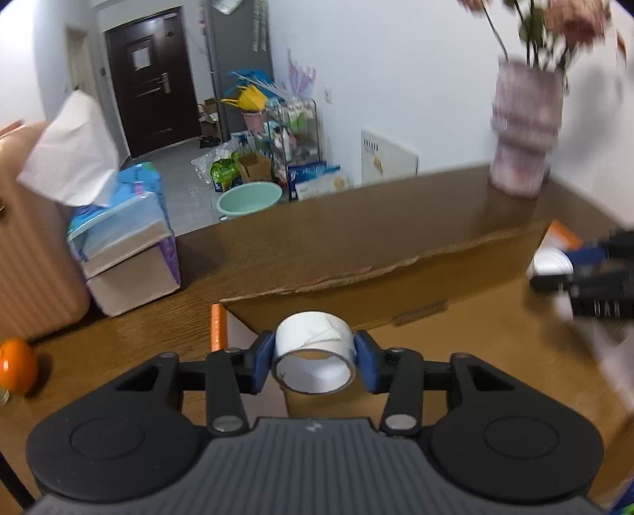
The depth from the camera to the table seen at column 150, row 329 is 26.5 cm.
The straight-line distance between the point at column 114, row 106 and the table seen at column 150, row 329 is 446.9 cm.
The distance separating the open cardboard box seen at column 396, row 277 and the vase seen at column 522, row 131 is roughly 37.7 cm.
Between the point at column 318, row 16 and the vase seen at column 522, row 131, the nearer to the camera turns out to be the vase seen at column 522, row 131.
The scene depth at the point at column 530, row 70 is 28.7 cm.
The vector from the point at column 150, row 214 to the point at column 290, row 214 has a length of 20.7 cm.
